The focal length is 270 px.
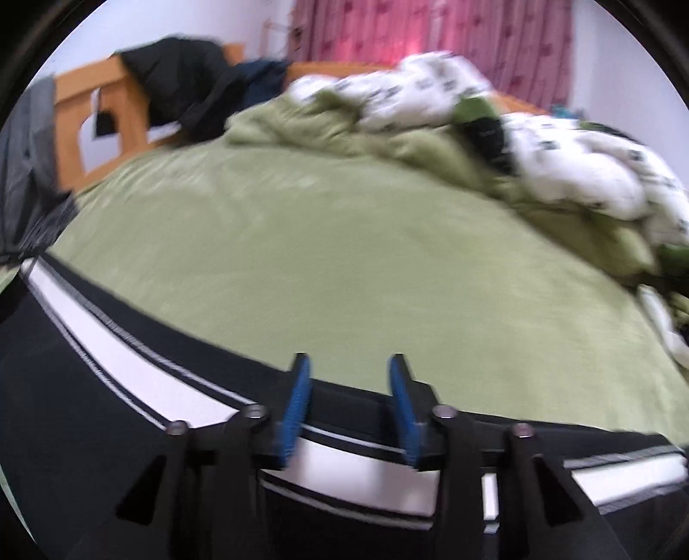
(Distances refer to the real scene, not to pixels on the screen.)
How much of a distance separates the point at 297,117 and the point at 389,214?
408 mm

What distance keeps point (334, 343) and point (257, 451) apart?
5.22 inches

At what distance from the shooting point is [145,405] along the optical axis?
0.404 feet

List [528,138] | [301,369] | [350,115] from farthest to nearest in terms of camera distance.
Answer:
[350,115], [528,138], [301,369]

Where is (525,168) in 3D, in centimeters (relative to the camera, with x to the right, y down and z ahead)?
(31.8, -22.6, 36.3)

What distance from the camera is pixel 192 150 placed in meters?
0.60

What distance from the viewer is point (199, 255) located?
253 millimetres

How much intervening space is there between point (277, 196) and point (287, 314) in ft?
0.77

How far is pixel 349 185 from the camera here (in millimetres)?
415

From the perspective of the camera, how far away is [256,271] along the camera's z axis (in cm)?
24.2

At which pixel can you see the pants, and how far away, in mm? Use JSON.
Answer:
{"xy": [129, 370], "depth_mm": 136}

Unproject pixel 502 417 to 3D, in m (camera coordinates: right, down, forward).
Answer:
(0.109, 0.089, 0.152)

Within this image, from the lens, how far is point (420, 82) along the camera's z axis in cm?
41.6

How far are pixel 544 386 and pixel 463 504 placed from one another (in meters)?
0.20

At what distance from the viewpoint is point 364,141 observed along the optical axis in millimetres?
532

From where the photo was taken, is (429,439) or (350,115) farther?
(350,115)

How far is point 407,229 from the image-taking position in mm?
323

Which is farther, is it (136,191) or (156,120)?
(156,120)
